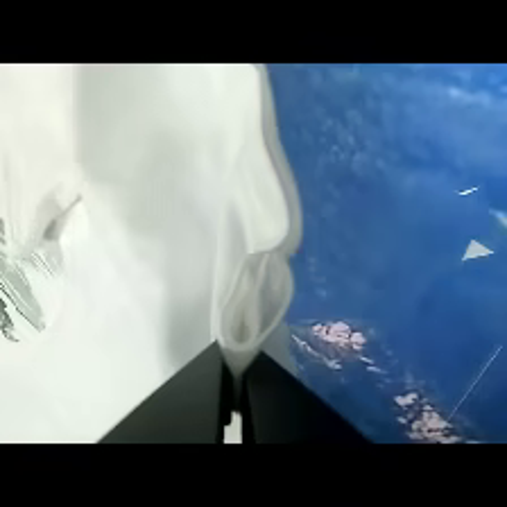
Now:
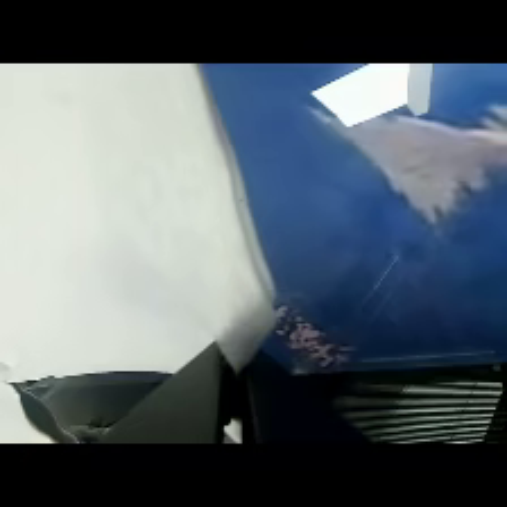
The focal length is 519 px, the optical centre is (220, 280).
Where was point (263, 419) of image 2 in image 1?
on the gripper
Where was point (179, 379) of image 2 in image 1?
on the gripper
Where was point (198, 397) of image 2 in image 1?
on the gripper
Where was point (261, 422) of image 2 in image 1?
on the gripper
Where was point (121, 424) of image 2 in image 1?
on the gripper
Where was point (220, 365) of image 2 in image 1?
on the gripper
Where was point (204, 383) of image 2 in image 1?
on the gripper
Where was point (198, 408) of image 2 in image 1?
on the gripper
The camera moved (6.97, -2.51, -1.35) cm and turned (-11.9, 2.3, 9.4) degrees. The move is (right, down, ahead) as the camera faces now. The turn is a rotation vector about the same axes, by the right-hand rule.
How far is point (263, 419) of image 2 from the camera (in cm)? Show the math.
Same point in image 1: it moves with the camera, so can't triangulate
Depth ≈ 13.2 cm
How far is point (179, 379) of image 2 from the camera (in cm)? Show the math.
Same point in image 1: it moves with the camera, so can't triangulate
Depth ≈ 15.2 cm
